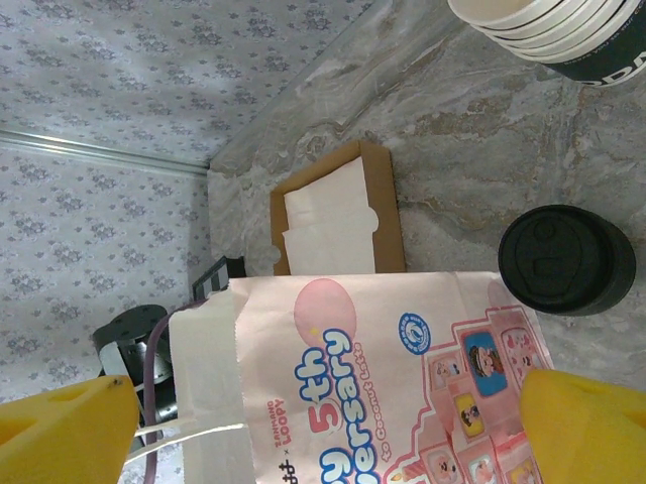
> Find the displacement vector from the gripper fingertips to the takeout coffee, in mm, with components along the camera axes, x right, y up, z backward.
(184, 21, -206)
